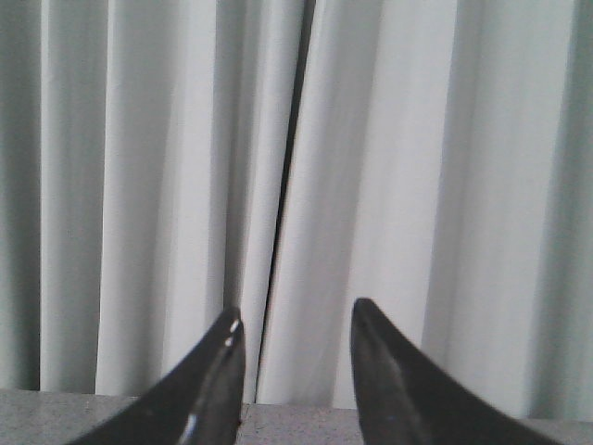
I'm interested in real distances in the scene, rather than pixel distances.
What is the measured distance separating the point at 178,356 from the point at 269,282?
0.181 metres

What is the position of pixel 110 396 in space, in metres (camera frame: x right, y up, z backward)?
(-0.270, -0.273, -0.680)

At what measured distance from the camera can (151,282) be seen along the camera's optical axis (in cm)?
70.7

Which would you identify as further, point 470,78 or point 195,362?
point 470,78

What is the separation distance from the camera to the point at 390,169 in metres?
0.661

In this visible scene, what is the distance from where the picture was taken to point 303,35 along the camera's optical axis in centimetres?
64.9

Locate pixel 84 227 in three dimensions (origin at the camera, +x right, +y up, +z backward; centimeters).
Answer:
(-31.7, -2.4, -69.7)

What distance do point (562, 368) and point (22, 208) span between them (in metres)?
0.857

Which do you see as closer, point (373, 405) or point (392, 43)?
point (373, 405)

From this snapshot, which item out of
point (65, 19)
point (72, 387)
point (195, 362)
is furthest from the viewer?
point (72, 387)

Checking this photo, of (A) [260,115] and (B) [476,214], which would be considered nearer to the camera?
(A) [260,115]

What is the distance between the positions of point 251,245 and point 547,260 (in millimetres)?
425

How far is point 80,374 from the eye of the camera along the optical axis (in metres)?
0.729

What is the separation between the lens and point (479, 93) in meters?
0.651

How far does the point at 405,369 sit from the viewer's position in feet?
0.260

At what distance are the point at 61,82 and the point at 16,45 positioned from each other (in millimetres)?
98

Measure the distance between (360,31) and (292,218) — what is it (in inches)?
10.89

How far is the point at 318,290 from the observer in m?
0.685

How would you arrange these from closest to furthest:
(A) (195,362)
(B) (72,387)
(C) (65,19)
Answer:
(A) (195,362) < (C) (65,19) < (B) (72,387)

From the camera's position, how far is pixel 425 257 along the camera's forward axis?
0.652 m

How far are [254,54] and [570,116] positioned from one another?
44.5cm

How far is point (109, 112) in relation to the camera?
2.074ft

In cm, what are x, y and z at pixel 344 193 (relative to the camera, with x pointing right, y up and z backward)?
(7.5, 2.7, -67.2)
